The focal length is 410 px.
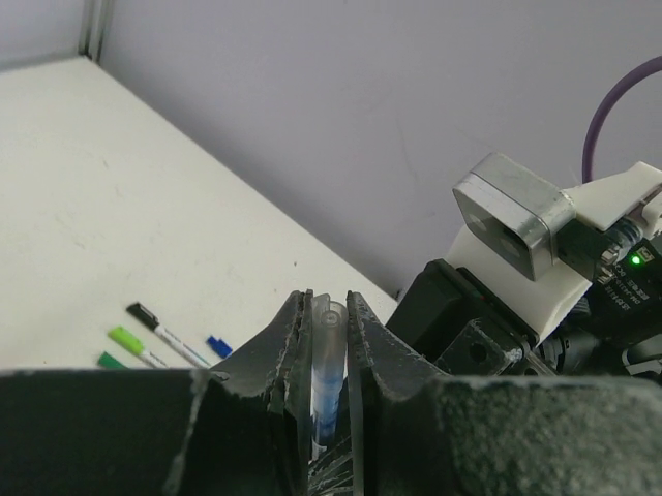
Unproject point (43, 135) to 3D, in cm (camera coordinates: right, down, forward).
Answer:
(-40.1, -16.2, 55.9)

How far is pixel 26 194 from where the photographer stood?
0.494 meters

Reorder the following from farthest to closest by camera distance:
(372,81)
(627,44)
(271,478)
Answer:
(372,81), (627,44), (271,478)

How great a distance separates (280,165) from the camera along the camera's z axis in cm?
72.4

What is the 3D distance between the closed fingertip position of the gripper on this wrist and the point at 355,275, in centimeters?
57.3

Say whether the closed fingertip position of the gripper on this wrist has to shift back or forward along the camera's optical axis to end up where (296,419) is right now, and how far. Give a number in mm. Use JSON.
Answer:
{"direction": "back", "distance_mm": 71}

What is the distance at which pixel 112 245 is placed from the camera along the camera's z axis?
51.4 centimetres

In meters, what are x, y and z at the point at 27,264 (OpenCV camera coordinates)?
(-0.338, 0.013, 0.446)

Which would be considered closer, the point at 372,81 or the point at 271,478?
the point at 271,478

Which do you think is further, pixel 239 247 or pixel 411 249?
pixel 411 249

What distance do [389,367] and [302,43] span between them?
0.621 meters

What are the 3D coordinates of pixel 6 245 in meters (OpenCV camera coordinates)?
(-0.362, -0.007, 0.447)

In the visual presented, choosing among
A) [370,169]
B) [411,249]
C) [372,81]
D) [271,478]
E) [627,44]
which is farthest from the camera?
[411,249]

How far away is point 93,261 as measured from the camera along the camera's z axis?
0.488 m

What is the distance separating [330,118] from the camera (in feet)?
2.115

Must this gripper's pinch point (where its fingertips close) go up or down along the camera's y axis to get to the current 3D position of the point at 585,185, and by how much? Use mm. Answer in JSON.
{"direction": "up", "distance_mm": 42}

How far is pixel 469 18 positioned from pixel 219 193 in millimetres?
440

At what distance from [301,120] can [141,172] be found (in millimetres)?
263

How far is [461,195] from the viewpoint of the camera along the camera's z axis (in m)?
0.162

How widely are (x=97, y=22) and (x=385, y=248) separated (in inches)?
25.17

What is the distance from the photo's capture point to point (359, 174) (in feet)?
2.223

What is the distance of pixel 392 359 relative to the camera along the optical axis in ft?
0.279

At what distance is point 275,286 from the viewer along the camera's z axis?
61.3 centimetres

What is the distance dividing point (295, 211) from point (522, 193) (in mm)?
631

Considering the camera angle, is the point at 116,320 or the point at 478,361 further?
the point at 116,320

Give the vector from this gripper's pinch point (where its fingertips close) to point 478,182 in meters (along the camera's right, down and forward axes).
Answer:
(0.058, -0.046, 0.010)

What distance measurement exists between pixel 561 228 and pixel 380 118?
0.510 meters
